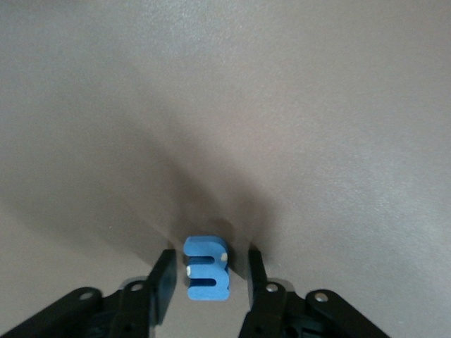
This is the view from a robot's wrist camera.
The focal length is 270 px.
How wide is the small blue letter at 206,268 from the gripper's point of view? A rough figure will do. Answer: 2 centimetres
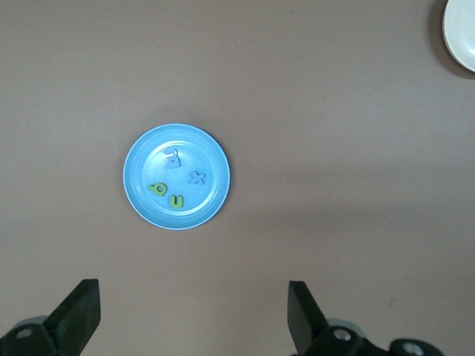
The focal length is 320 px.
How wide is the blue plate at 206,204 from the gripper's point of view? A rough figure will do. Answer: 20 centimetres
